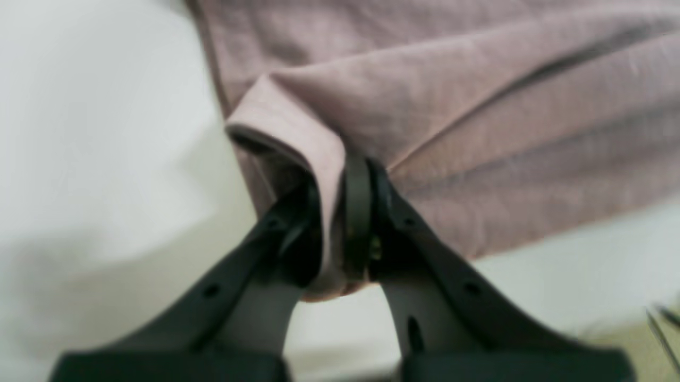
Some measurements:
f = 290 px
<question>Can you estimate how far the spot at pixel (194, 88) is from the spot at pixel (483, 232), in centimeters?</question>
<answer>13.6 centimeters or so.</answer>
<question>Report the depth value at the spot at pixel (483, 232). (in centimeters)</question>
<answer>11.8 centimeters.</answer>
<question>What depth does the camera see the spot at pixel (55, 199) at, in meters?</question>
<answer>It's roughly 0.144 meters from the lens.</answer>
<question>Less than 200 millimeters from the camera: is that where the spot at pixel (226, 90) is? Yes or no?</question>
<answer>Yes.</answer>
